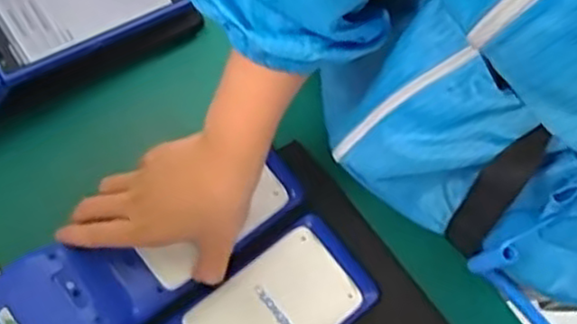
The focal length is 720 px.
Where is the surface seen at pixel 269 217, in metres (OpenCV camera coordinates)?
(-0.014, 0.041, 0.529)

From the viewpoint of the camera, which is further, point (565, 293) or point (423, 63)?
point (565, 293)

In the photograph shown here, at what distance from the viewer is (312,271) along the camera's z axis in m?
0.513

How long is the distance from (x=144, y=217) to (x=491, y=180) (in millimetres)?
216

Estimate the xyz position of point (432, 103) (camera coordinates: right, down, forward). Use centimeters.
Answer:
(8.2, -3.4, 41.1)

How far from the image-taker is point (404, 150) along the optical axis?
1.440 feet

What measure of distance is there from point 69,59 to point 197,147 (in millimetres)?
149

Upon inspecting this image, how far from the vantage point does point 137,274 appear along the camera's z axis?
0.502 metres

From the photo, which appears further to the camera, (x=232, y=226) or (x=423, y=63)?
(x=232, y=226)

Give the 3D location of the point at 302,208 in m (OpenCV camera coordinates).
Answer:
(0.011, 0.035, 0.535)

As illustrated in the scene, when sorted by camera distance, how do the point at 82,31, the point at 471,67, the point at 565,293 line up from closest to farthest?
the point at 471,67, the point at 565,293, the point at 82,31

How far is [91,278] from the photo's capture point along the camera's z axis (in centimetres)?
48.1

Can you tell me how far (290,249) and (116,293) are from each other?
0.409 feet

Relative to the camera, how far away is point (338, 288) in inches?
20.14

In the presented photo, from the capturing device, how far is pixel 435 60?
40.8cm

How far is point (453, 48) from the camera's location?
402mm

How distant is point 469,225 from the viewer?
452mm

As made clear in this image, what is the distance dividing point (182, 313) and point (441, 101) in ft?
0.772

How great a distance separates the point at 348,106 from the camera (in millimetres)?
507

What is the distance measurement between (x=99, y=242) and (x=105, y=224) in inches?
0.51

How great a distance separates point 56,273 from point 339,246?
0.198 meters

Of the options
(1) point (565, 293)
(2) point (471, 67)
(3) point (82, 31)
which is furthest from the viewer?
(3) point (82, 31)
